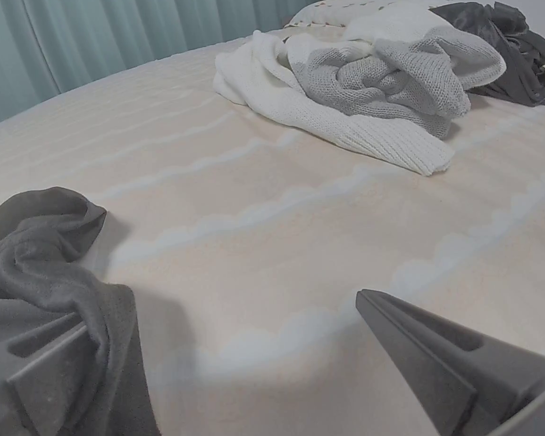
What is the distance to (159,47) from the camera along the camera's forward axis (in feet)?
3.30

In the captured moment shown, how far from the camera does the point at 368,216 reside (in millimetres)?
145

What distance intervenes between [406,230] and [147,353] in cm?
14.9

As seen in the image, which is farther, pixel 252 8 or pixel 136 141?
pixel 252 8

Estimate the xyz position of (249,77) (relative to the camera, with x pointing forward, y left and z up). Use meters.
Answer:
(0.237, 0.022, 0.152)

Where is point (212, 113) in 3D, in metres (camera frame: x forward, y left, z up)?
(0.275, 0.072, 0.127)

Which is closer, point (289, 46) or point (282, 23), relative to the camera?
point (289, 46)

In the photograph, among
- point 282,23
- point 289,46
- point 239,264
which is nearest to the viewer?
point 239,264

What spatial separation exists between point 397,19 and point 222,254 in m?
0.34

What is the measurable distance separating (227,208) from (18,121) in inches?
40.57

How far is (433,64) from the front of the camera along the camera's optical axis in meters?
0.15

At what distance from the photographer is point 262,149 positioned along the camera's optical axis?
8.07 inches

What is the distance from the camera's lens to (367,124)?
177mm

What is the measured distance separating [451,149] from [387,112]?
0.199 feet

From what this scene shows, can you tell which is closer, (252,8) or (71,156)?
(71,156)

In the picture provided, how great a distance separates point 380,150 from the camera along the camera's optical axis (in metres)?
0.17

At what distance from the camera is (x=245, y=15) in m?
1.05

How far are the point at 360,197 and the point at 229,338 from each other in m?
0.11

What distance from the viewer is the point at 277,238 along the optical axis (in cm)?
14.2

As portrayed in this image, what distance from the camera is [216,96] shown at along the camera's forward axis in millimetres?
317

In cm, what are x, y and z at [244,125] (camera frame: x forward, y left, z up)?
(24.1, 2.8, 9.5)

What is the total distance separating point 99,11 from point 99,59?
263mm

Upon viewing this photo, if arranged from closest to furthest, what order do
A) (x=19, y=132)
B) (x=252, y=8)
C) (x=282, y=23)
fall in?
(x=19, y=132) < (x=252, y=8) < (x=282, y=23)
